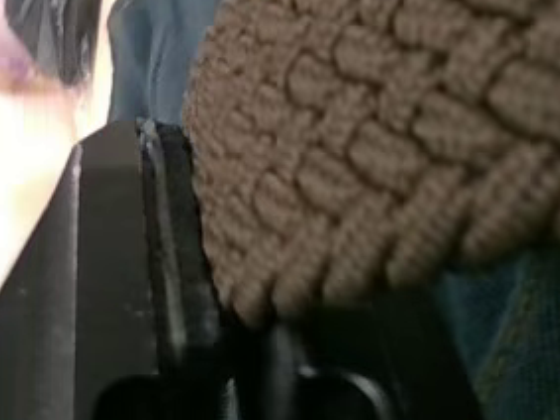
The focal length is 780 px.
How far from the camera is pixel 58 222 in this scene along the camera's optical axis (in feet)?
0.22

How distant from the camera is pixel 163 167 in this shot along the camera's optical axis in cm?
7.3

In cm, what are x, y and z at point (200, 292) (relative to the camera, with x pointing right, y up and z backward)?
(-0.7, -0.7, -6.4)

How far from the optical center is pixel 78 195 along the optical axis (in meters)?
0.07

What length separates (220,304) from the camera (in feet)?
0.21

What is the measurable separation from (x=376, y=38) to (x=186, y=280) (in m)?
0.03

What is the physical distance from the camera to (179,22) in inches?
13.18

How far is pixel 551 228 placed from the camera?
56 mm

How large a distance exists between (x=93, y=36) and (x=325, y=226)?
47.8cm

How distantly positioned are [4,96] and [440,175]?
22.71 inches

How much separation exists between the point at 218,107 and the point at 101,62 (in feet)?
1.44

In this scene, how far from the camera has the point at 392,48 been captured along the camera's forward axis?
0.195ft

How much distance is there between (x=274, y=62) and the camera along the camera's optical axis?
67mm

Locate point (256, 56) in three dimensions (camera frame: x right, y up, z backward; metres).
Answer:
(-0.002, 0.014, -0.069)

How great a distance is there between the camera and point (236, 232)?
0.07 meters

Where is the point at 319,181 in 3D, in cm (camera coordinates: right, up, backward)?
(0.3, 0.2, -6.0)

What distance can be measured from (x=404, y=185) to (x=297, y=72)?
0.045 ft
